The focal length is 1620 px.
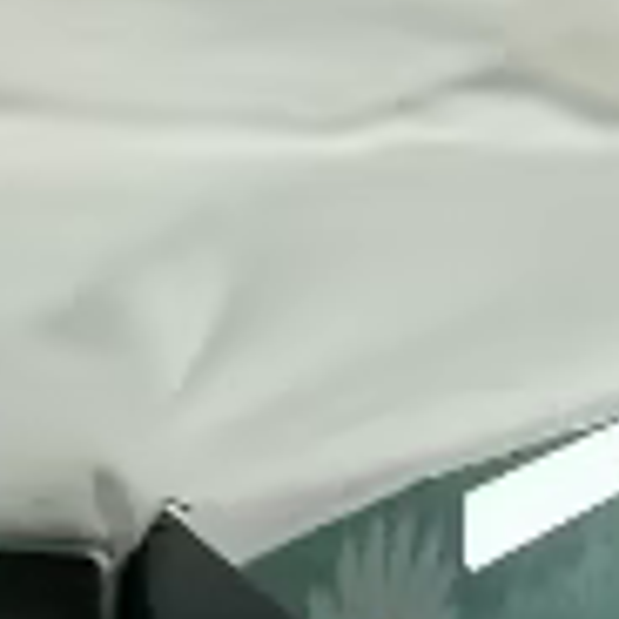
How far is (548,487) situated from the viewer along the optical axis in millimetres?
649

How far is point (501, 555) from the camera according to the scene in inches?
24.57

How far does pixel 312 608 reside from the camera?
52.6 centimetres

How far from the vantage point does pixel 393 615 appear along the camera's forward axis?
568 mm

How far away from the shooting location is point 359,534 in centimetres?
54.3

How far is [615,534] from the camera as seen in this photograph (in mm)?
704
